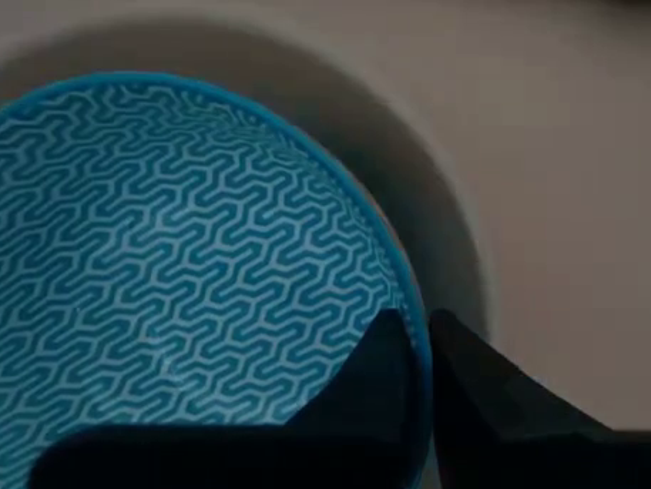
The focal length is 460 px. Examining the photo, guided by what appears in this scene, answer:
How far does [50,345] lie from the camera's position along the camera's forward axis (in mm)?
135

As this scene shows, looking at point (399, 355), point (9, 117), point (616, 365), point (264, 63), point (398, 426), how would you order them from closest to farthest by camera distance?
1. point (398, 426)
2. point (399, 355)
3. point (9, 117)
4. point (616, 365)
5. point (264, 63)

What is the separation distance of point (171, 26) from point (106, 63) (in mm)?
34

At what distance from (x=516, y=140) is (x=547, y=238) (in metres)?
0.04

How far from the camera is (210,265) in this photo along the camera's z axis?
128 mm

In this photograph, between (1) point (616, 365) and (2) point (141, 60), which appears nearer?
(1) point (616, 365)

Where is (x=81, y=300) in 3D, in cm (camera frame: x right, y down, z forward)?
(-6.8, 1.6, 13.4)

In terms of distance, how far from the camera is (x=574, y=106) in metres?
0.18

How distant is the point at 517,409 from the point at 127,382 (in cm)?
11.1

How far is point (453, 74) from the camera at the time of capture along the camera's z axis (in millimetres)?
190

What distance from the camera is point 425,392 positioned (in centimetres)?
8.5

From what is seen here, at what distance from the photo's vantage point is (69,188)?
127mm

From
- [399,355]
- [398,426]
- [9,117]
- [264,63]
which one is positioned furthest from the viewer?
[264,63]

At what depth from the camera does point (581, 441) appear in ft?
0.12

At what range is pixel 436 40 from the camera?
0.19 meters

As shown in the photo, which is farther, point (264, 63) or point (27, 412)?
point (264, 63)

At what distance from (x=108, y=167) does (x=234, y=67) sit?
10.0cm

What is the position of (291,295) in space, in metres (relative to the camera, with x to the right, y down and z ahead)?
(-0.009, 0.013, 0.122)

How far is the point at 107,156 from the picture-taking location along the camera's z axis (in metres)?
0.12

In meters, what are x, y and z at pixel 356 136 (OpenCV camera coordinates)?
(0.014, -0.046, 0.195)

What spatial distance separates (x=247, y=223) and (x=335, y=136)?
0.09m

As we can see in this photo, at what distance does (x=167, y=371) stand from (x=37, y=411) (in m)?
0.04
